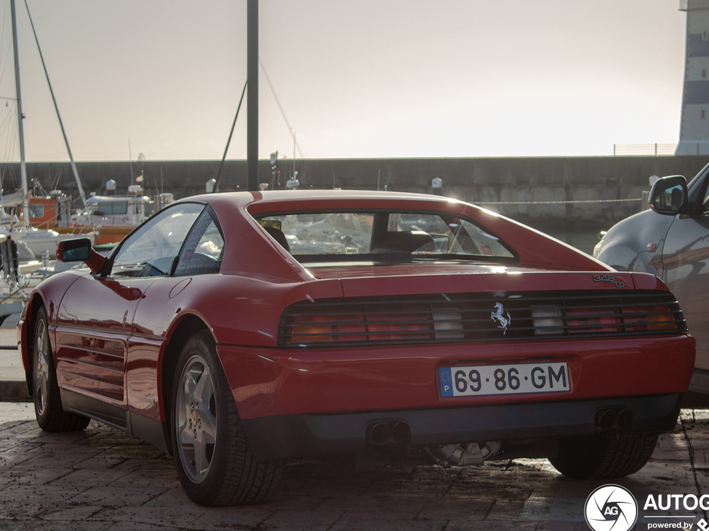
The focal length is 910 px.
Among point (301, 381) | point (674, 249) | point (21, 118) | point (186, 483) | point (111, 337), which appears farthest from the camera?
point (21, 118)

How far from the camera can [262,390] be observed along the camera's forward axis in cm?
322

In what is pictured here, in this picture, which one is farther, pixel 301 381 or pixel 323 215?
pixel 323 215

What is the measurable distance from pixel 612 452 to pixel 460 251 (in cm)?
116

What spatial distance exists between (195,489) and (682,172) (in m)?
52.0

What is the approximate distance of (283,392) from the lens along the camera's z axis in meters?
3.16

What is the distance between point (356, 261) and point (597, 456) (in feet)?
4.59

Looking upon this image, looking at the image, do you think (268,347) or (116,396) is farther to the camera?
(116,396)

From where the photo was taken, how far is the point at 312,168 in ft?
169

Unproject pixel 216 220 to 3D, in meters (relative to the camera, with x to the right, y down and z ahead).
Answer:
(-0.62, -0.20, 4.08)

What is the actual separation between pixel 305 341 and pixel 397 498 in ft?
3.49

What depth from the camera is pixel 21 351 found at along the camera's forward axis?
5.90 meters

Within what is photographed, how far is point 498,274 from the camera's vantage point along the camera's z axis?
11.3 ft

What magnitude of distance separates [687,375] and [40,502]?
272 centimetres

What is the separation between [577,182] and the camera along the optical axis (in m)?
51.8

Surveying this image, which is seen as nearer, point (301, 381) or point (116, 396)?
point (301, 381)

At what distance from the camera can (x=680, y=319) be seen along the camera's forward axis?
3639mm

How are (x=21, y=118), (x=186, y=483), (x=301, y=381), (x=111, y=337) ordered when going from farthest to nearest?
(x=21, y=118), (x=111, y=337), (x=186, y=483), (x=301, y=381)

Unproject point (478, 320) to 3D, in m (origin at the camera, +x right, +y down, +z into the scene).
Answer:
(0.45, 0.20, 3.32)

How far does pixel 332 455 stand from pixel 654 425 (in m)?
1.29

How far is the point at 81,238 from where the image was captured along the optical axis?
16.7 ft

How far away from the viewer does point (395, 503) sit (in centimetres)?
377

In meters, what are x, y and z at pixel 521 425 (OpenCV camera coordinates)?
(0.61, 0.59, 3.33)
